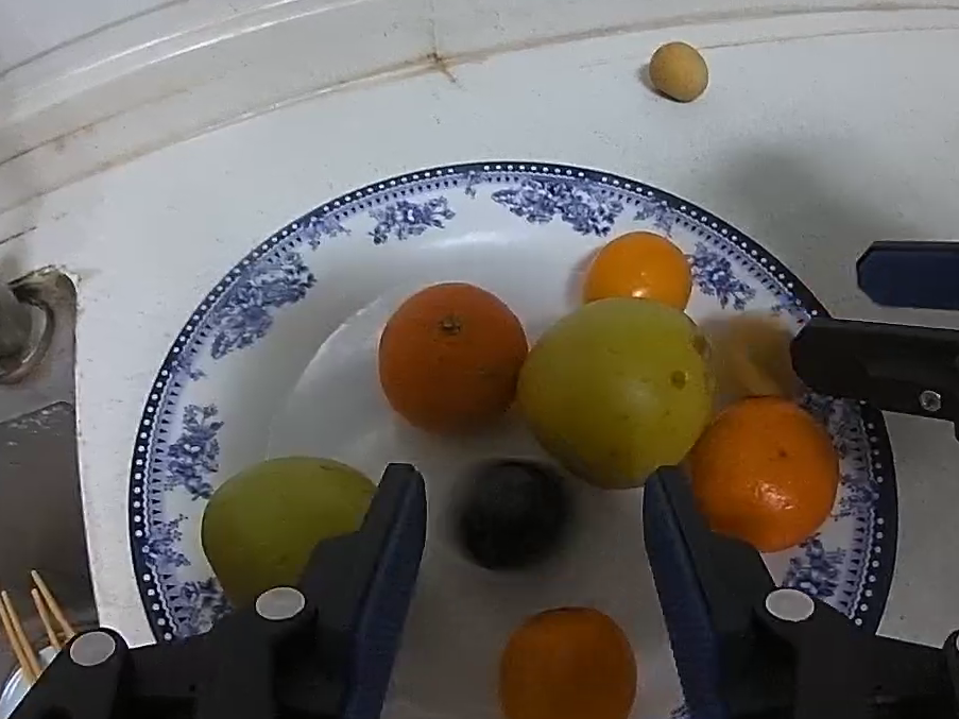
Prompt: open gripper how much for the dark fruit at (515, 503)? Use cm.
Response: 3.0 cm

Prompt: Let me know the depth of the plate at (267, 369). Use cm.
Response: 18.5 cm

